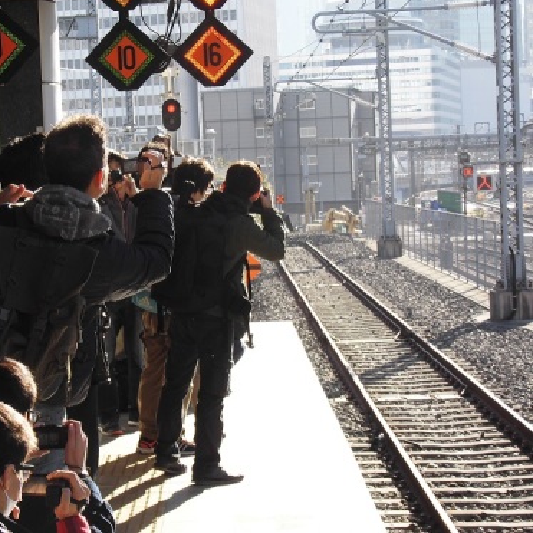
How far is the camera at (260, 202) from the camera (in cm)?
912.0
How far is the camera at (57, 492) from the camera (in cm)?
372.0
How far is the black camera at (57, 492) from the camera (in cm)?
372.0
